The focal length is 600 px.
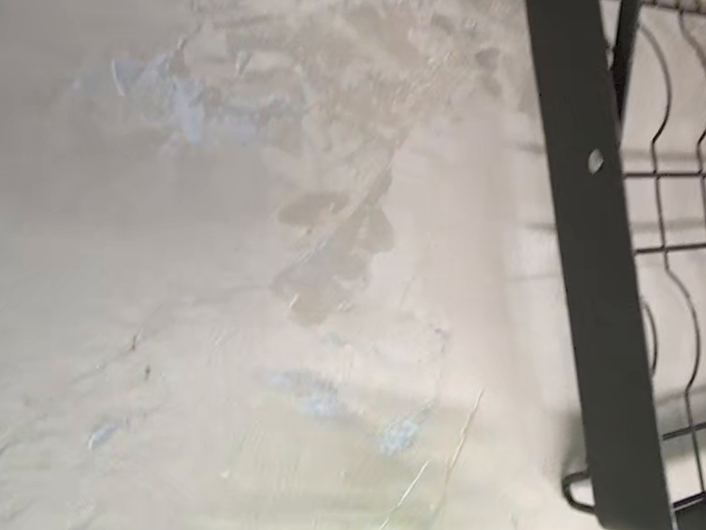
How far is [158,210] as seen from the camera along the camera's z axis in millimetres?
255

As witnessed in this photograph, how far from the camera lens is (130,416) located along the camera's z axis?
23.9 centimetres

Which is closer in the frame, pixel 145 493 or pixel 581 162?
pixel 145 493

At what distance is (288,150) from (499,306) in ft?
0.369

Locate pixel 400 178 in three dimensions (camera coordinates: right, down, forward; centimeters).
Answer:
(2.4, -3.6, 28.4)

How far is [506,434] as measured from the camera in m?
0.274

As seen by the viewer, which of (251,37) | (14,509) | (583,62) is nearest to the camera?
(14,509)

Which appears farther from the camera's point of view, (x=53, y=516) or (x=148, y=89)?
(x=148, y=89)

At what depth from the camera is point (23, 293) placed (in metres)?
0.239

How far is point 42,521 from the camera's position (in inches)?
8.92

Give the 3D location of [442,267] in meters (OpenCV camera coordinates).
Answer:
(0.043, 0.001, 0.281)

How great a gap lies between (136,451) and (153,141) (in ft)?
0.350

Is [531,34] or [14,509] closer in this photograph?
[14,509]

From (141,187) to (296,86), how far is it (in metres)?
0.073

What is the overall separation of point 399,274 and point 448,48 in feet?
0.358

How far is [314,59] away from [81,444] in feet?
0.550

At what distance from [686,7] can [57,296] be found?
35.2 centimetres

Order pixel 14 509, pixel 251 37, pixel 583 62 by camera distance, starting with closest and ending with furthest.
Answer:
1. pixel 14 509
2. pixel 583 62
3. pixel 251 37

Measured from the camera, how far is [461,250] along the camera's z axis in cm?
28.6

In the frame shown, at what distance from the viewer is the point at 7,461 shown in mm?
228

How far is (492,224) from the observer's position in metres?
0.292

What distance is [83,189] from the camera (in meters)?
0.250

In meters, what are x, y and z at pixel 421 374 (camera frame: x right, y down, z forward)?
(0.032, 0.046, 0.269)
